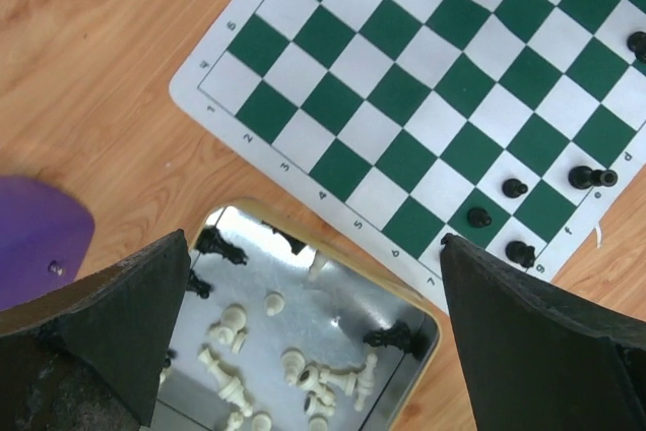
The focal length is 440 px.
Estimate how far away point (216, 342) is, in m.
0.353
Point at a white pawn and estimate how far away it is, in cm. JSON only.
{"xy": [291, 359], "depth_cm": 34.5}
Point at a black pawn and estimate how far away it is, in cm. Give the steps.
Location: (584, 177)
Endpoints: (569, 177), (617, 177)
Apparent size = 617 - 569 = 48 px
True size: about 3.4 cm
Distance = focal length * true size / apparent size = 440 * 3.4 / 48 = 31.2 cm
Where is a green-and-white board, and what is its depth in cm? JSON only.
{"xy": [410, 72], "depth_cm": 34.3}
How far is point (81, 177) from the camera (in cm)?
35.4
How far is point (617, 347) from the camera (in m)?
0.064
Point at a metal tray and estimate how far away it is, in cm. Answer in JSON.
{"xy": [338, 306], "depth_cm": 34.9}
